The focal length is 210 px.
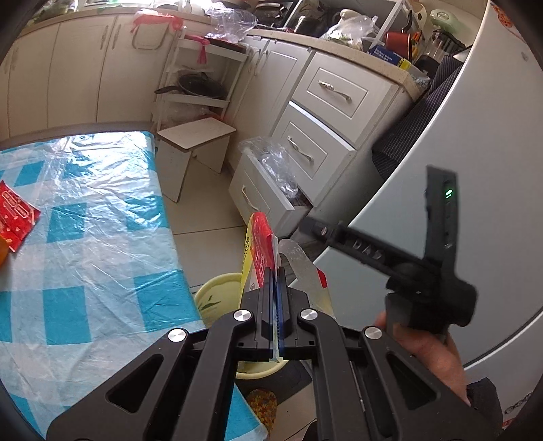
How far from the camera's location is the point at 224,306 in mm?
494

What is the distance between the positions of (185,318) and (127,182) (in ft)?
0.65

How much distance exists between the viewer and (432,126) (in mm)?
232

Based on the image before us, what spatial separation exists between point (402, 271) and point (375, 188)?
0.67 meters

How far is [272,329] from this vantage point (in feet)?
0.25

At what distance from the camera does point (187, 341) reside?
0.06 meters

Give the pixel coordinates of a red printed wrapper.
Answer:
(15, 217)

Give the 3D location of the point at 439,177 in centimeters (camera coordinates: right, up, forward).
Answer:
(12.7, 3.2, 11.6)

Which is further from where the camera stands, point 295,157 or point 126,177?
point 295,157

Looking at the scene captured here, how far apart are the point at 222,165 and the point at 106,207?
0.89 meters

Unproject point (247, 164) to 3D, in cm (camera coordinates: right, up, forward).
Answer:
(-8.1, 20.3, 73.2)

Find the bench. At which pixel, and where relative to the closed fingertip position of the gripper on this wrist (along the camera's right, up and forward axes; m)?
(101, 237), offset (-0.182, 0.016, 0.042)

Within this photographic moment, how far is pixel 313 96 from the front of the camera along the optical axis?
1.890 ft

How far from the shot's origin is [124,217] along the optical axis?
0.20 metres

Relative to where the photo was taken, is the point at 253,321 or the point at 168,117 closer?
the point at 253,321

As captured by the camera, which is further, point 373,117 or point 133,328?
point 373,117

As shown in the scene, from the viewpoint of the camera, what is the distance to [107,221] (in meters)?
0.19

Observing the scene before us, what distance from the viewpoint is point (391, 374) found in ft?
0.14

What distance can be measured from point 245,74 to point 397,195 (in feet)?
3.10
